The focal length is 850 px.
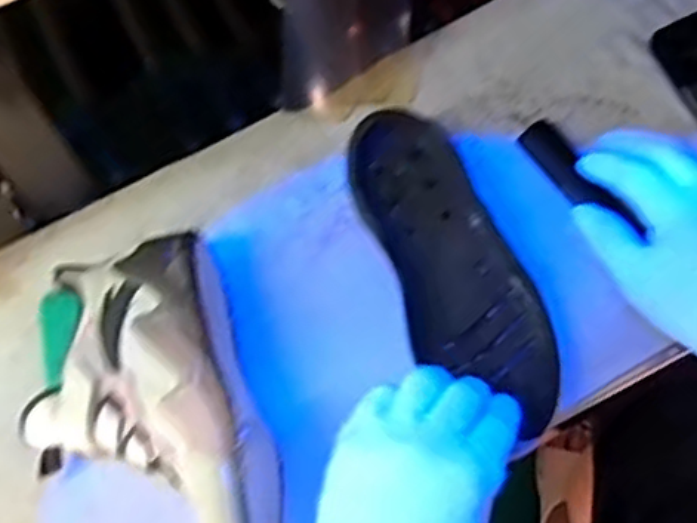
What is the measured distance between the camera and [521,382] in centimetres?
53.3

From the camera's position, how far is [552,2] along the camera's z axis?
63.8 cm

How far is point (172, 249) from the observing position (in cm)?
55.0

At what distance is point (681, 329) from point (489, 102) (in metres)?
0.230

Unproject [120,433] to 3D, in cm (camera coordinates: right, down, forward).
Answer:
(-13.4, 10.3, 53.0)

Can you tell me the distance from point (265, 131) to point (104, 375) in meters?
0.222

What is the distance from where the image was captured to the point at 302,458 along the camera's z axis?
0.547 metres

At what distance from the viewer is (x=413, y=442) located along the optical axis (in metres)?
0.446

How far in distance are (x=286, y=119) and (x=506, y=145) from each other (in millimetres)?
168

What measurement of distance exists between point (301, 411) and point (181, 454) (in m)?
0.095

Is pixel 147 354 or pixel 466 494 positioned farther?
pixel 147 354

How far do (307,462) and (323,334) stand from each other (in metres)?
0.091

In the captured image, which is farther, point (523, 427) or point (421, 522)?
point (523, 427)

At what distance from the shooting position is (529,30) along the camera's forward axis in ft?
2.089

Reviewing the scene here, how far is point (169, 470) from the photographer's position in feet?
1.673

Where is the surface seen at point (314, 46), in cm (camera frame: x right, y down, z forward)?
(-2.2, -15.4, 62.1)

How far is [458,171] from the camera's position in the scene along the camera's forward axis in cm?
57.8

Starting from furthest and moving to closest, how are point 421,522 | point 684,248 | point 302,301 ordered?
point 302,301
point 684,248
point 421,522

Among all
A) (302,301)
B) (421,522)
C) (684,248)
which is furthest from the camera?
(302,301)

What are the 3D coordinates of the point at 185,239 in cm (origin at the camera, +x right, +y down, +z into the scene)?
(-10.2, -1.4, 56.6)

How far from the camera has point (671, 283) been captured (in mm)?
492

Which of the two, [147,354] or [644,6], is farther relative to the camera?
[644,6]

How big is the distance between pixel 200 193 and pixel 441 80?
197 mm
